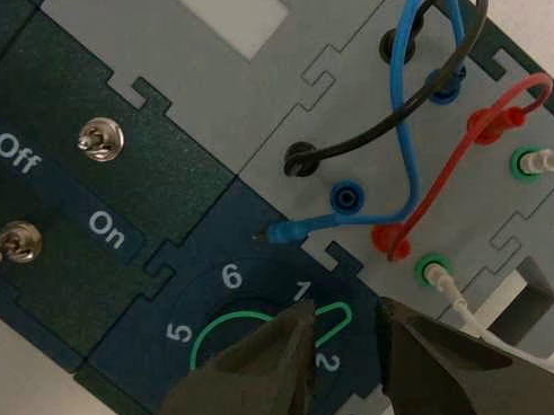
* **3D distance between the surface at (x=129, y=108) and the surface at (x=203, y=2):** 5.0 cm
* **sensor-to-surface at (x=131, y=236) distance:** 19.7 cm
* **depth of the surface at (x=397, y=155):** 18.6 cm
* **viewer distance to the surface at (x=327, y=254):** 19.1 cm
